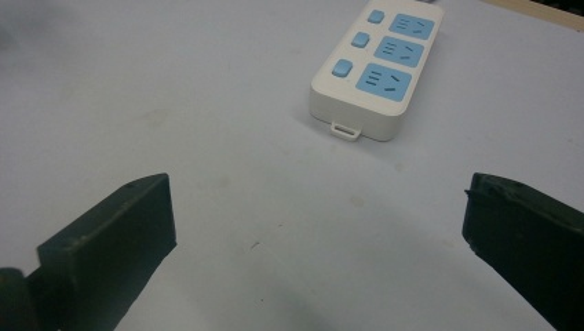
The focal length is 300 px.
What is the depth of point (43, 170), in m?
0.21
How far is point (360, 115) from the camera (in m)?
0.21
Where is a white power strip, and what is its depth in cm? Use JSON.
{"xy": [368, 75], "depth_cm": 22.3}
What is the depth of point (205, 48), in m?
0.29
